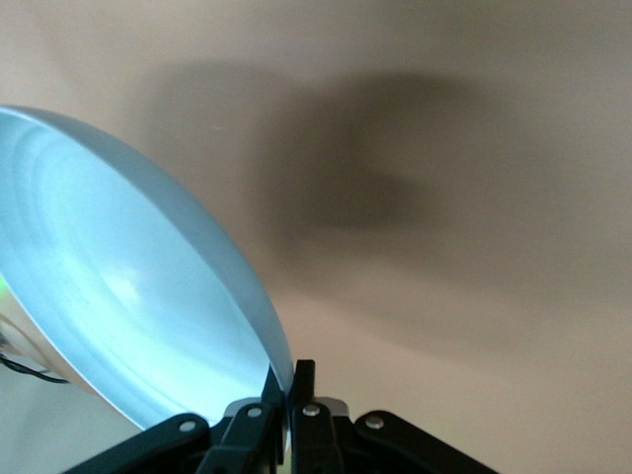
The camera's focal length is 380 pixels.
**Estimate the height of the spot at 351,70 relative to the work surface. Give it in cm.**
0.0 centimeters

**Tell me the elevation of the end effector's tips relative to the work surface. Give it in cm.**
12.6 centimeters

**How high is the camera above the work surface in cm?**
20.6 centimeters

